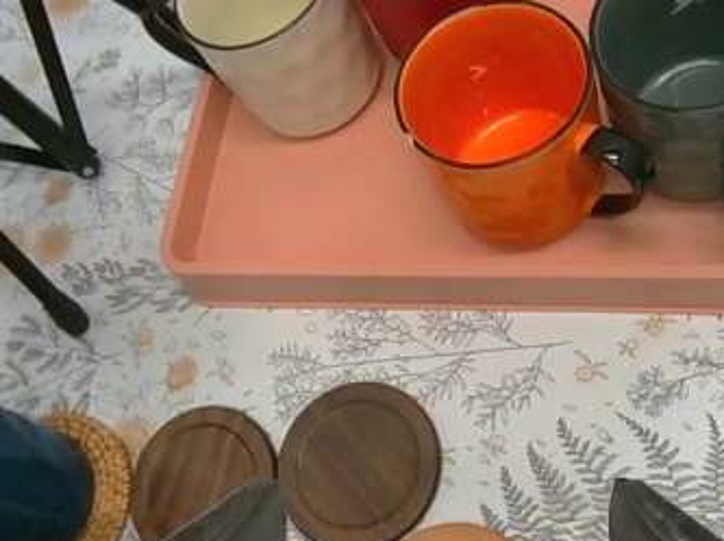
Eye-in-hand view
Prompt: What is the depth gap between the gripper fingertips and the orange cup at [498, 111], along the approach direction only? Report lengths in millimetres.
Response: 314 millimetres

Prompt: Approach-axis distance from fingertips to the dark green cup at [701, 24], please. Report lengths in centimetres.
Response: 30.4 centimetres

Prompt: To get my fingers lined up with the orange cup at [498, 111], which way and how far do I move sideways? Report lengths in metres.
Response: 0.024 metres to the right

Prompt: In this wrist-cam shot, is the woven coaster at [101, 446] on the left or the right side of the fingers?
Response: Left

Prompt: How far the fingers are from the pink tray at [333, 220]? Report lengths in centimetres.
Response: 35.6 centimetres

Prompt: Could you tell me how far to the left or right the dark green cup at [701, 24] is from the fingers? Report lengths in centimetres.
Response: 11.5 centimetres to the right

